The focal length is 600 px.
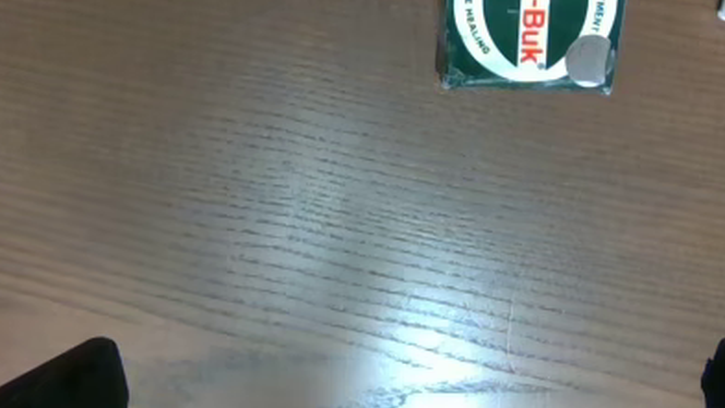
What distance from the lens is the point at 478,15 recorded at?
196 millimetres

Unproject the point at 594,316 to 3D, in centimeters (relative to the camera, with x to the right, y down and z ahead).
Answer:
(10.2, 4.9, 25.8)

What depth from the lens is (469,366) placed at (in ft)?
0.893

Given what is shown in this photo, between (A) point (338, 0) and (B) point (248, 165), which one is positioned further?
(B) point (248, 165)

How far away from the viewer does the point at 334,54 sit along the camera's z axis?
0.754 feet

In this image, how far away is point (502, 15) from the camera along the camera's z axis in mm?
195

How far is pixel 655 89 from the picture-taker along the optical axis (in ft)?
0.727

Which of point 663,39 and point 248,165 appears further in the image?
point 248,165

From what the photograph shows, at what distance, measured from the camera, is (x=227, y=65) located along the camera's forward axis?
0.236m

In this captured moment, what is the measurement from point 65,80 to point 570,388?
0.830 ft

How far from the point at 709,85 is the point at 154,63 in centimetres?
21.7

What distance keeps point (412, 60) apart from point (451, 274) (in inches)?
3.63

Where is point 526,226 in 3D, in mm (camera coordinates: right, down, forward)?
(69, 9, 246)

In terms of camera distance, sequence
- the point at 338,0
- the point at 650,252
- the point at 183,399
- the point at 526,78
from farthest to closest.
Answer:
the point at 183,399 → the point at 650,252 → the point at 338,0 → the point at 526,78

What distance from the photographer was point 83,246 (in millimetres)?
270

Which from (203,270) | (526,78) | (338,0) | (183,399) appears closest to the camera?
(526,78)

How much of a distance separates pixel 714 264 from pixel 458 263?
10.9 cm

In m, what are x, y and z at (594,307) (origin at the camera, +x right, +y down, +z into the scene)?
(0.101, 0.045, 0.256)

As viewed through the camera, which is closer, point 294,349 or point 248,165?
point 248,165

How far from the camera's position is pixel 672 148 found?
229mm

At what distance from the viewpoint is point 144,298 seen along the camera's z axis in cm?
27.6

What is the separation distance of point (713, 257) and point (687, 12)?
103mm

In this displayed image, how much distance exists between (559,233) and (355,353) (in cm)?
10.5
